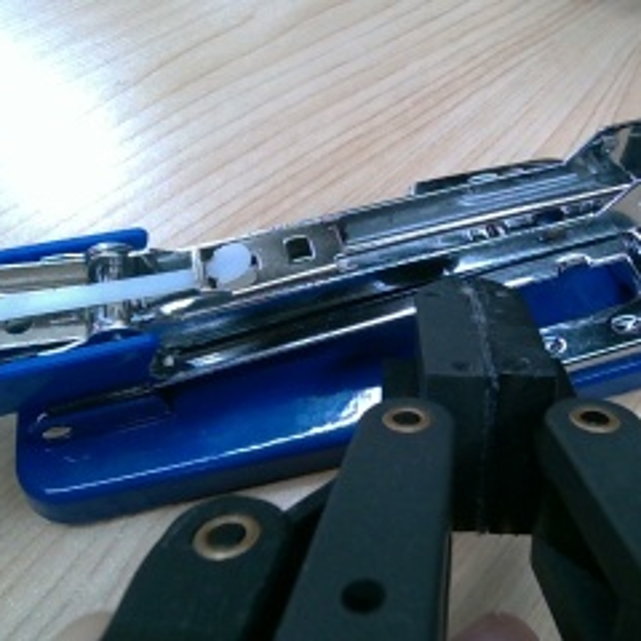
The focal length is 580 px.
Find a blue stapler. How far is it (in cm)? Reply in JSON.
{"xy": [180, 364], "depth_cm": 9.7}
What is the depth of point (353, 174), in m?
0.157
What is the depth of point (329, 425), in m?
0.104
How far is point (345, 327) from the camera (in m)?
0.102
